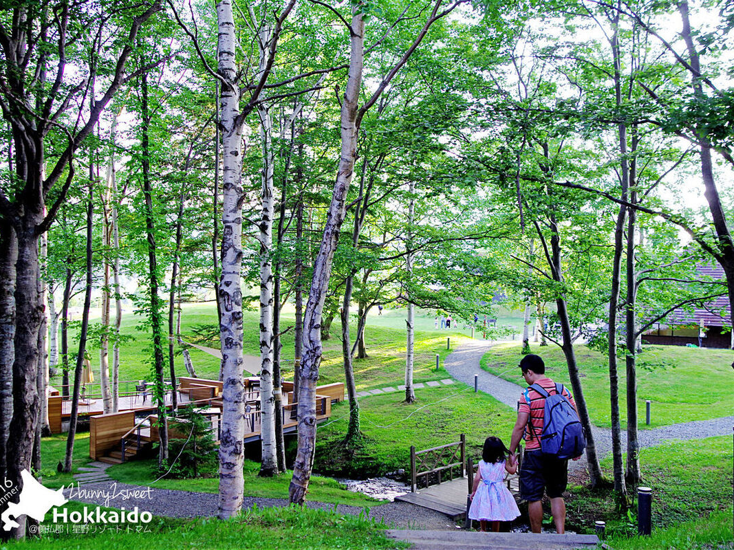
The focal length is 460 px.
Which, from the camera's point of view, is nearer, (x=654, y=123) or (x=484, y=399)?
(x=654, y=123)

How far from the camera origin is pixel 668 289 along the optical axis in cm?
1076

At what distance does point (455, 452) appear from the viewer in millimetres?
12015

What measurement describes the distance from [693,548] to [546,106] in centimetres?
792

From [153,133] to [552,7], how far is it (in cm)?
938

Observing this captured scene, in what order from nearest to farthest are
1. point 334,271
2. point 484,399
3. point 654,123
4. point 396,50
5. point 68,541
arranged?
point 68,541, point 654,123, point 396,50, point 334,271, point 484,399

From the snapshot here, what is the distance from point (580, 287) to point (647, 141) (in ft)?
14.2

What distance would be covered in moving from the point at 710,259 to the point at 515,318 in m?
58.8

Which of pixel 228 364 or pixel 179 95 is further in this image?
pixel 179 95

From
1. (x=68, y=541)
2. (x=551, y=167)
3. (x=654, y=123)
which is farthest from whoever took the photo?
(x=551, y=167)

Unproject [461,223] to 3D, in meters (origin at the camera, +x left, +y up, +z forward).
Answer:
(-3.36, 1.81, 16.08)

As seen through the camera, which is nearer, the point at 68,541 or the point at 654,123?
the point at 68,541

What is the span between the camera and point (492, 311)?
48.3 ft

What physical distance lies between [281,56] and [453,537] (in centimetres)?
1264

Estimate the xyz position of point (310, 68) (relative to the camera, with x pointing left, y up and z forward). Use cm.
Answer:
(139, 511, 1136)

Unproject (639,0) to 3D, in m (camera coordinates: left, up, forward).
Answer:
(-4.38, 4.41, 7.25)

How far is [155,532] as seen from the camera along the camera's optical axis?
5.43 meters

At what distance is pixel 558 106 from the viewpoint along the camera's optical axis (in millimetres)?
7415

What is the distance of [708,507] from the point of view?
8917 millimetres

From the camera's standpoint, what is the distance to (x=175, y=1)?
8419mm

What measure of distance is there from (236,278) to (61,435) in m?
14.1

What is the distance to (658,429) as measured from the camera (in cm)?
1543

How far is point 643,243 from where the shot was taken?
16.5 m
